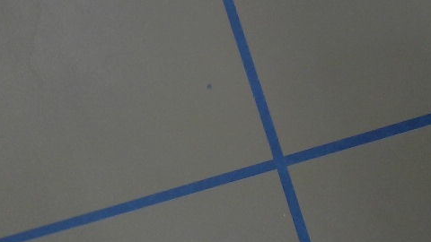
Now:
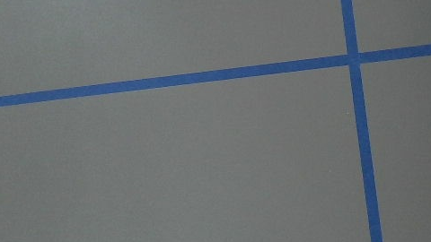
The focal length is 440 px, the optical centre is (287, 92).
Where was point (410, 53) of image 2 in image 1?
[332, 148]
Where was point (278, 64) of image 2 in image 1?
[211, 179]
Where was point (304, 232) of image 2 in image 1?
out of view
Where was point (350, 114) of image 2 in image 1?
[286, 216]
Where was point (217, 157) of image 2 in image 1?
out of view
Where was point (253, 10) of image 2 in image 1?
[179, 130]
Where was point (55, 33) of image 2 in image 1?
[2, 183]
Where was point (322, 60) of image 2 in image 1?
[251, 168]
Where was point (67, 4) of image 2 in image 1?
[9, 153]
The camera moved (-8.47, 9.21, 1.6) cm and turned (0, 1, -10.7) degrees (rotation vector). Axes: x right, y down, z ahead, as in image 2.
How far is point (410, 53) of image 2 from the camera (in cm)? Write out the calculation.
Match in image 1: (332, 148)
Lens distortion: small
Without the rotation = (332, 148) rotated by (0, -1, 10.7) degrees = (313, 155)
Shift in y = 155 - 53 = 102 px
Pixels from centre = 155 - 92 = 63 px
Depth = (focal length · move down - pixels from centre · move ahead) / shift = (440 · 9.21 - 63 · 1.6) / 102 = (4052.4 - 100.8) / 102 = 3951.6 / 102 = 38.7 cm
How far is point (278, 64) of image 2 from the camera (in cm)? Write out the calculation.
Match in image 1: (211, 179)
Lens distortion: small
Without the rotation = (211, 179) rotated by (0, -1, 10.7) degrees = (188, 163)
Shift in y = 163 - 64 = 99 px
Pixels from centre = 163 - 92 = 71 px
Depth = (focal length · move down - pixels from centre · move ahead) / shift = (440 · 9.21 - 71 · 1.6) / 99 = (4052.4 - 113.6) / 99 = 3938.8 / 99 = 39.8 cm
